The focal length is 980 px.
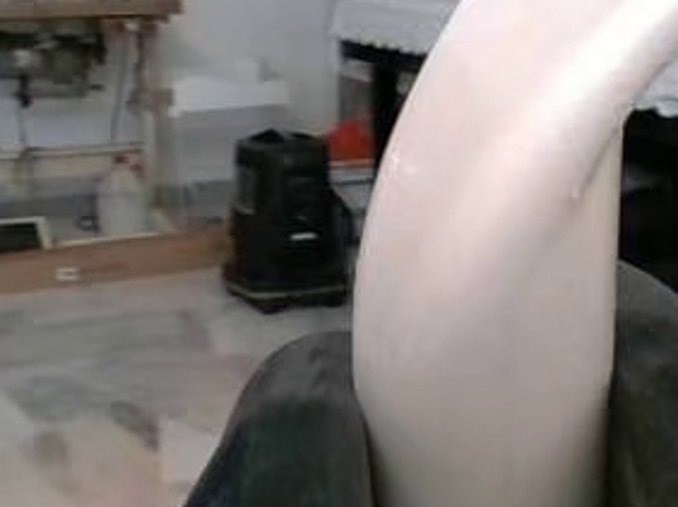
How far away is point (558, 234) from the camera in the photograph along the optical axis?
0.219 ft

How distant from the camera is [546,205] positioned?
6.6 centimetres

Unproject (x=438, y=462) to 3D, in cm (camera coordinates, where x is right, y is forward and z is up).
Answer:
(0.8, 7.3, -1.6)

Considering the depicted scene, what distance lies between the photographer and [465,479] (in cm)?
7.3

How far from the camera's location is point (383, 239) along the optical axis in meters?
0.07

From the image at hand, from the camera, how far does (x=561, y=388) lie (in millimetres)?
70

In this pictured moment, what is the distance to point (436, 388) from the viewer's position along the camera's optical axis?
71 millimetres

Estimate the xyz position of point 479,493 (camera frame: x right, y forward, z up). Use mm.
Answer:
(11, 73, -18)

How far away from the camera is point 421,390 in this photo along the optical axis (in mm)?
72

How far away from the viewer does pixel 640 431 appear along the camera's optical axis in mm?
67

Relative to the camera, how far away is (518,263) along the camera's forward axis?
0.219 feet
